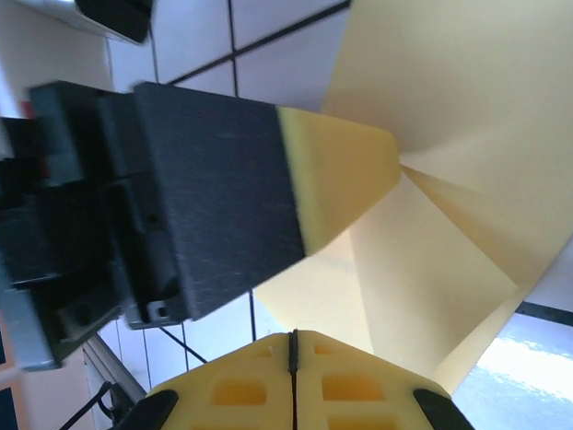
Prompt: Let me know the depth of the spot at pixel (69, 389). A rough figure will do. Reply in plain English.
Response: The range from the camera to the spot at pixel (69, 389) is 65 centimetres.

Prompt: How far does the spot at pixel (115, 241) lie from the point of view of this shot? A rough figure will do. Reply in plain English.
Response: Relative to the camera, the spot at pixel (115, 241) sits at a depth of 10 centimetres.

Prompt: How far is the spot at pixel (551, 145) from me, looking through this camera? A rough figure will do. Reply in plain English.
Response: The z-distance from the camera to the spot at pixel (551, 145) is 9 centimetres.

Prompt: At what distance from the camera does the spot at pixel (142, 295) appear? A rough figure will do. Reply in plain English.
Response: From where the picture was taken, the spot at pixel (142, 295) is about 10 centimetres away.

Prompt: What's the spatial distance between the spot at pixel (69, 389) and the spot at pixel (115, 241)? A rough figure will do. Reply in plain English.
Response: Straight-line distance, the spot at pixel (69, 389) to the spot at pixel (115, 241): 72 centimetres.

Prompt: Could you estimate how far the spot at pixel (324, 310) is from the camera? A rough figure will do. Reply in plain English.
Response: The estimated depth of the spot at pixel (324, 310) from the camera is 16 centimetres.

Prompt: I'm wondering how far the spot at pixel (551, 145) is from the spot at pixel (216, 234). A rough figure will do. Reply in plain English.
Response: Measured in 3D, the distance from the spot at pixel (216, 234) to the spot at pixel (551, 145) is 9 centimetres.

Prompt: what is distance of the spot at pixel (216, 234) to the camera
A rough figure will do. Reply in plain English.
Response: From the viewpoint of this photo, the spot at pixel (216, 234) is 8 centimetres away.

